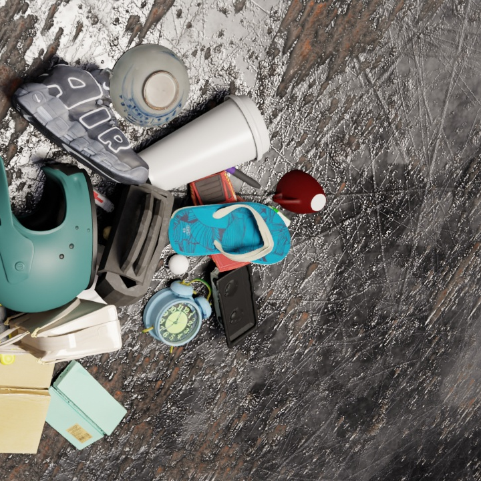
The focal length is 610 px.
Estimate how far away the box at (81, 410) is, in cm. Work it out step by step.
Opposite edges: (55, 380), (109, 434)
Actual size across the view ≈ 15.9 cm
Apparent size = sqrt((109 - 55)^2 + (434 - 380)^2) = 76 px
Depth = focal length * actual size / apparent size = 610 * 15.9 / 76 = 127.6 cm
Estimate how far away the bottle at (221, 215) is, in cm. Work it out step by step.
Opposite edges: (233, 196), (236, 262)
Actual size across the view ≈ 13.3 cm
Apparent size = sqrt((236 - 233)^2 + (262 - 196)^2) = 66 px
Depth = focal length * actual size / apparent size = 610 * 13.3 / 66 = 122.9 cm
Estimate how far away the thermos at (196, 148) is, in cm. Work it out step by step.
Opposite edges: (148, 169), (264, 121)
Actual size across the view ≈ 22.7 cm
Apparent size = sqrt((264 - 148)^2 + (169 - 121)^2) = 126 px
Depth = focal length * actual size / apparent size = 610 * 22.7 / 126 = 109.9 cm
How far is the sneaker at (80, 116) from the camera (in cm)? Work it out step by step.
Opposite edges: (22, 85), (146, 181)
Actual size across the view ≈ 25.7 cm
Apparent size = sqrt((146 - 22)^2 + (181 - 85)^2) = 157 px
Depth = focal length * actual size / apparent size = 610 * 25.7 / 157 = 99.9 cm
